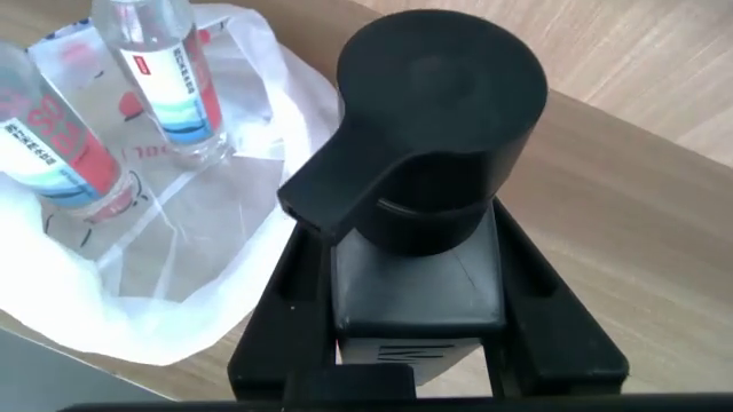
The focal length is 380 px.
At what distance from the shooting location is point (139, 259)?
1.064 feet

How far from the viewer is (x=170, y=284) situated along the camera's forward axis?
1.052ft

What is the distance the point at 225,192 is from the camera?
35.6 centimetres

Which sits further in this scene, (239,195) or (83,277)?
(239,195)

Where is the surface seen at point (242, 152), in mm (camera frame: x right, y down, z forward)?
(-118, -53, 370)

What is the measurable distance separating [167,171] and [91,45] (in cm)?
11.6

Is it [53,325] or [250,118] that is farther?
[250,118]

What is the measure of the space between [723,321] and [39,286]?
56.6 centimetres

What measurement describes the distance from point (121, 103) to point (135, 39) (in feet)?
0.567

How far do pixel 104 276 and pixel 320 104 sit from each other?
24.5cm

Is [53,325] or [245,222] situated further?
[245,222]

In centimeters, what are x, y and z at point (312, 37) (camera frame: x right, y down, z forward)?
(-5.2, -17.9, 39.4)

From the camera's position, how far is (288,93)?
341 mm

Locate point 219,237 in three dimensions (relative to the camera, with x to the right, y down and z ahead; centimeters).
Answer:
(-13.0, 2.9, 34.2)

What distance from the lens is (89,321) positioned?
25.6 cm

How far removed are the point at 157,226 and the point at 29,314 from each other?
11.3 centimetres

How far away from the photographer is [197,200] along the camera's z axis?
13.75 inches

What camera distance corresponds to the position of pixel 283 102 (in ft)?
1.115

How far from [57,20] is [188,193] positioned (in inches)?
7.76

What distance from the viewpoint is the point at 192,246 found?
1.100 feet

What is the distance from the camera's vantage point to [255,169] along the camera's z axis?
368mm
